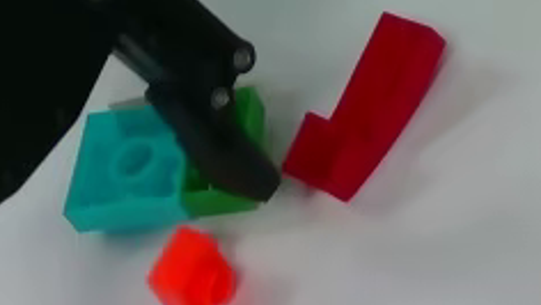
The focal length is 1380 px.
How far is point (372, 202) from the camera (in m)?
0.323
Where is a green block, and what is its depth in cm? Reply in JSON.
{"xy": [202, 198], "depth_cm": 33.0}
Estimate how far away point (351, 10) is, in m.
0.368
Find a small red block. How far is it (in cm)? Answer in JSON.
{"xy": [191, 278], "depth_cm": 31.2}
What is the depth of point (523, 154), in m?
0.316
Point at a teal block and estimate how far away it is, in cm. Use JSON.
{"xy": [124, 186], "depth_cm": 33.9}
